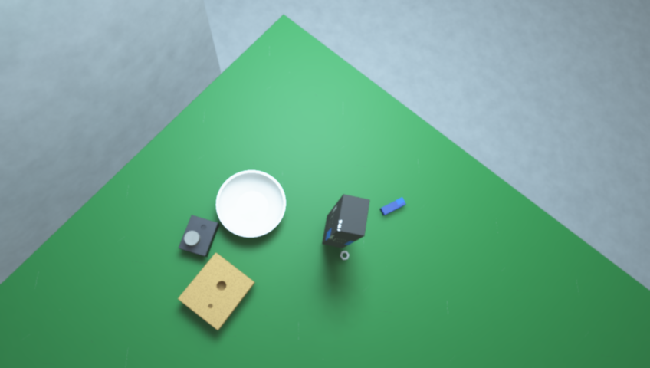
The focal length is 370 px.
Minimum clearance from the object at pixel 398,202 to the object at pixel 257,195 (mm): 196
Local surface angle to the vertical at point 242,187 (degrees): 60
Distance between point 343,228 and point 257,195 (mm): 247
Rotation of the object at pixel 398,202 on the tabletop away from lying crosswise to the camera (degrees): 27
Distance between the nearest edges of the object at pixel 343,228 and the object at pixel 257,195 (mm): 85
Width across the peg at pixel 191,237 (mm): 26
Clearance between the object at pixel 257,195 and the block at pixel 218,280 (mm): 46
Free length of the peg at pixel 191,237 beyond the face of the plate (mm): 14
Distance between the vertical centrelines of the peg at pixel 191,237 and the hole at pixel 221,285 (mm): 101
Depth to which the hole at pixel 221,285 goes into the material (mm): 19
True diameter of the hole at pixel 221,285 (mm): 17
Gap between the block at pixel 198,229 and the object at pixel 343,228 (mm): 202
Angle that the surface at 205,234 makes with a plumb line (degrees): 90
